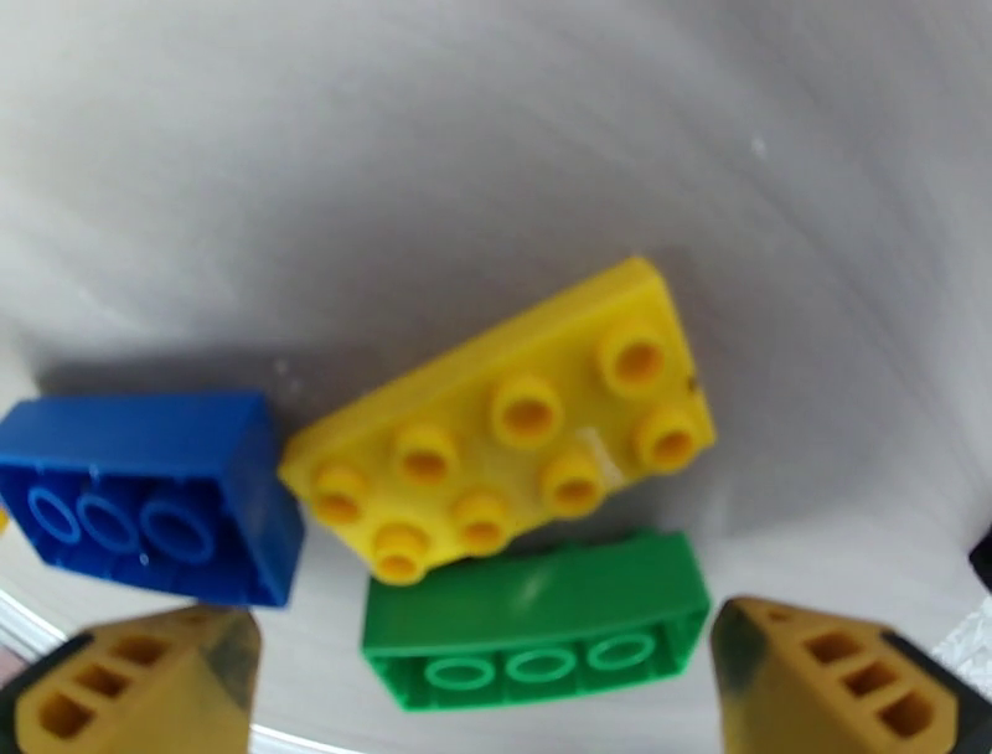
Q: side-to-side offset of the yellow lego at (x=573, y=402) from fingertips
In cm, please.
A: Right by 0.9 cm
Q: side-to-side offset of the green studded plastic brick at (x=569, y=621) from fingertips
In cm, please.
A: Right by 1.1 cm
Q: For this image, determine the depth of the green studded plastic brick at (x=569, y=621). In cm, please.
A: Approx. 8.2 cm
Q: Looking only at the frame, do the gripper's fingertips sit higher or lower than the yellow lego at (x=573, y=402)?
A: Lower
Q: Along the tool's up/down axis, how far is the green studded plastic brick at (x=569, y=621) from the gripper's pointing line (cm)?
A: Up by 1.0 cm
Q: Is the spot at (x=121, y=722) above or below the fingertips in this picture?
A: Below
